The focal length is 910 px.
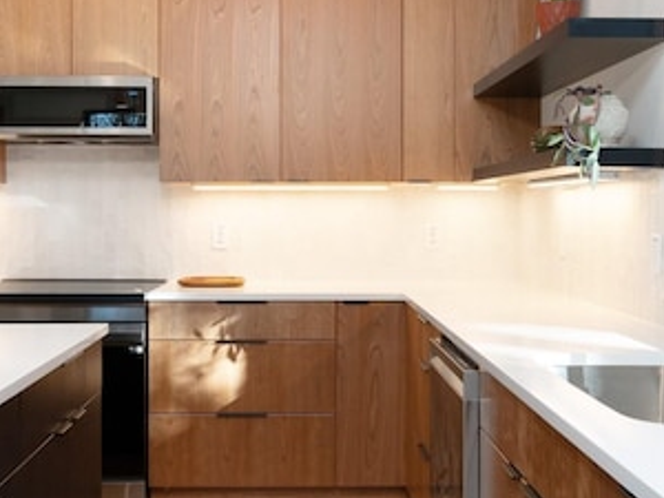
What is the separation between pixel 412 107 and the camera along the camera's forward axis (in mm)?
3931

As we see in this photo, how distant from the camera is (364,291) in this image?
3725 mm

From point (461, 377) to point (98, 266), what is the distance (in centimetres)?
236

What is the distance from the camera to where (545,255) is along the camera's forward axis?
378 cm

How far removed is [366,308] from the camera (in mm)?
3657

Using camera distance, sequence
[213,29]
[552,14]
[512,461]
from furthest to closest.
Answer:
[213,29] > [552,14] > [512,461]

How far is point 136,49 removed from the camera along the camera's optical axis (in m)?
3.87

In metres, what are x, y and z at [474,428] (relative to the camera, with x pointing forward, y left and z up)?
(2.19, -0.34, -0.43)

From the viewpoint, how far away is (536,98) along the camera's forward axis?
157 inches

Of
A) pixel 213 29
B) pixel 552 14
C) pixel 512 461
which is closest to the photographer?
pixel 512 461

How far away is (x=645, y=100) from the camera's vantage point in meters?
2.80

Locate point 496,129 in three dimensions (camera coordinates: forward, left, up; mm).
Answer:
(3962, -713, 518)

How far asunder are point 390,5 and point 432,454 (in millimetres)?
2029

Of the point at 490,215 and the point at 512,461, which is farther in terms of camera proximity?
the point at 490,215

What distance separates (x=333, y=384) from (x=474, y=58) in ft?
4.99

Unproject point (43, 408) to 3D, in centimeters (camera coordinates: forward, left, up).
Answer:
(201, 64, -35)

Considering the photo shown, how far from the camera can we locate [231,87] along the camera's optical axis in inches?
153

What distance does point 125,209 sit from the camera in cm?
416

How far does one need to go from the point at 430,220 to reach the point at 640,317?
160cm

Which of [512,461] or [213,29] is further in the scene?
[213,29]

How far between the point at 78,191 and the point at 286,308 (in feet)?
3.97

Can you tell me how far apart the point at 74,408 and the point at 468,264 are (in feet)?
7.79

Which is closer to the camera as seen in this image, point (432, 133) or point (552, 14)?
point (552, 14)
